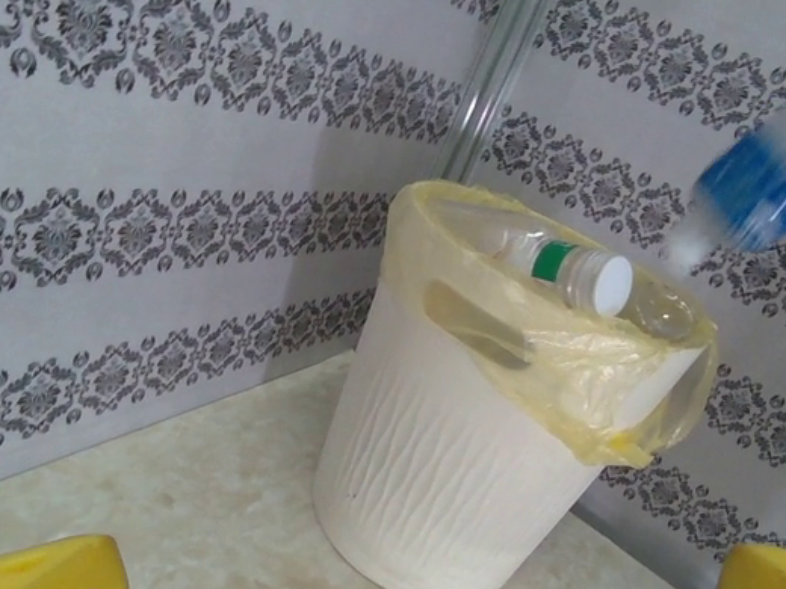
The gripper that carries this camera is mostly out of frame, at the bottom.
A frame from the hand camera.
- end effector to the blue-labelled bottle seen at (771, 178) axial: 29.5 cm
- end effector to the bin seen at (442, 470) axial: 28.7 cm
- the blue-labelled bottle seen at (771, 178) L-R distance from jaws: right by 21.0 cm
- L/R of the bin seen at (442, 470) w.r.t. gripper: right
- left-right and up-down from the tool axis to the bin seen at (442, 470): right by 1.6 cm / down by 19.8 cm
